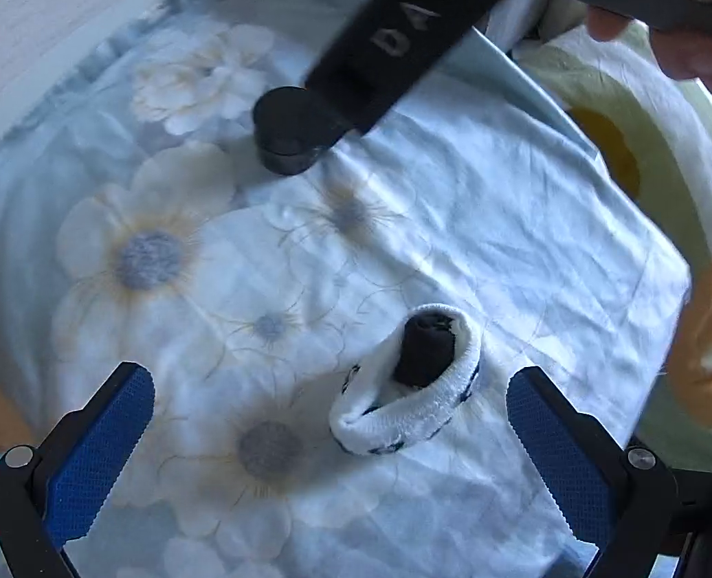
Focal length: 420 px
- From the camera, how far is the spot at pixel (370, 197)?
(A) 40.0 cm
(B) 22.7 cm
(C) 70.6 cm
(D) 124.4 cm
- B
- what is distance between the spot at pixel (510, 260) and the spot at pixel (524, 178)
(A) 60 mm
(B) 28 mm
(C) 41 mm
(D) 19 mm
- A
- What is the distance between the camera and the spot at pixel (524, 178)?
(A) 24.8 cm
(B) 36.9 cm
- A
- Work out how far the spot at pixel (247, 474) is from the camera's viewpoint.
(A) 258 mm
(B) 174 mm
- B
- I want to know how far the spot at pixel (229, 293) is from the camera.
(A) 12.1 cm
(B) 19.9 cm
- B
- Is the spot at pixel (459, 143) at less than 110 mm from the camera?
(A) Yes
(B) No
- B
